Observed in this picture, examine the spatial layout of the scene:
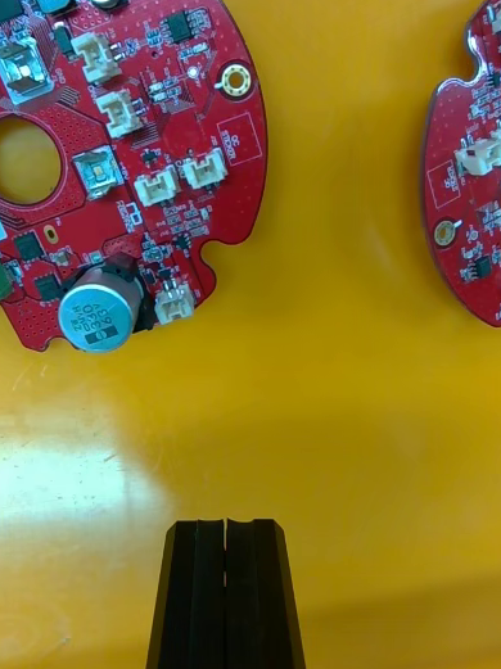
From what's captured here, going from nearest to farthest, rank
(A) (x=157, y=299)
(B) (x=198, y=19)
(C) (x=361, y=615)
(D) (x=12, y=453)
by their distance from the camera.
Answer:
1. (B) (x=198, y=19)
2. (A) (x=157, y=299)
3. (D) (x=12, y=453)
4. (C) (x=361, y=615)

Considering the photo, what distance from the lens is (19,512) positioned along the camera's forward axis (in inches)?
5.80

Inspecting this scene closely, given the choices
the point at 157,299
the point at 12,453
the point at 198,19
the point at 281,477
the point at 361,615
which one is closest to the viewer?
the point at 198,19

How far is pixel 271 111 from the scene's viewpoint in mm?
117

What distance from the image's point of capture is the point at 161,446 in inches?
5.81

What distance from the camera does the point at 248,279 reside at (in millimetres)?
133

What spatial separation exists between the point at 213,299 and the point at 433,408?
79 mm

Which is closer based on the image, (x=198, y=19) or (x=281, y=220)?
(x=198, y=19)

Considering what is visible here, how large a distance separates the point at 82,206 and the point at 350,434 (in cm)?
10.3

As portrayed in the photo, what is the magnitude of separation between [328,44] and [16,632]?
0.640ft

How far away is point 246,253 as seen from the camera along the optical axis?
5.12 inches

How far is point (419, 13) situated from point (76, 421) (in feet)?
0.446

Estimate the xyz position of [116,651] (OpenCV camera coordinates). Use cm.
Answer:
(-4.6, 10.7, 17.6)

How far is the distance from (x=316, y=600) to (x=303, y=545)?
0.027m

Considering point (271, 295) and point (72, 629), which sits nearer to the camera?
point (271, 295)

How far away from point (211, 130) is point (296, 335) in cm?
6.2

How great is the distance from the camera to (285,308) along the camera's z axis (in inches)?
5.44

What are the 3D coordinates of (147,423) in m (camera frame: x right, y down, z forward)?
(-0.029, 0.025, 0.144)

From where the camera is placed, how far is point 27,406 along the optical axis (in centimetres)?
13.5

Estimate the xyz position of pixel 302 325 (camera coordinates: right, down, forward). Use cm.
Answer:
(1.4, -0.3, 14.1)

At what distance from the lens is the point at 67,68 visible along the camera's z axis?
97 millimetres

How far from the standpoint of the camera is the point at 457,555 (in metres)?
0.190

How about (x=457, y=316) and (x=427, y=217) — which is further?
(x=457, y=316)
